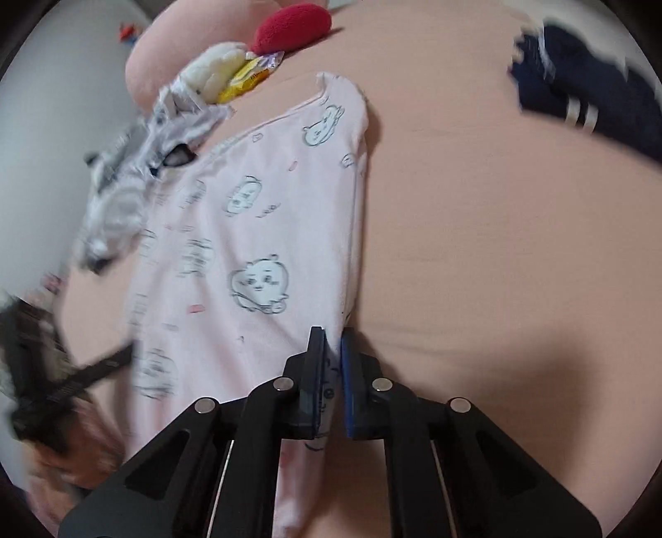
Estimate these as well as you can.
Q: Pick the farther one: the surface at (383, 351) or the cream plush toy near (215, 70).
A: cream plush toy near (215, 70)
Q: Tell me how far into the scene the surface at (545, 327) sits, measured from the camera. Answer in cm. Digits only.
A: 8.2
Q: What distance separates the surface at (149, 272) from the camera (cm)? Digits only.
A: 21.3
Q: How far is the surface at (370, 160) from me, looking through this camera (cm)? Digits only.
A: 15.6
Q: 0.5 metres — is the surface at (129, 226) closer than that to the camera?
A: Yes.
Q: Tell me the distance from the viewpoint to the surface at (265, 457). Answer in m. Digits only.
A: 0.048
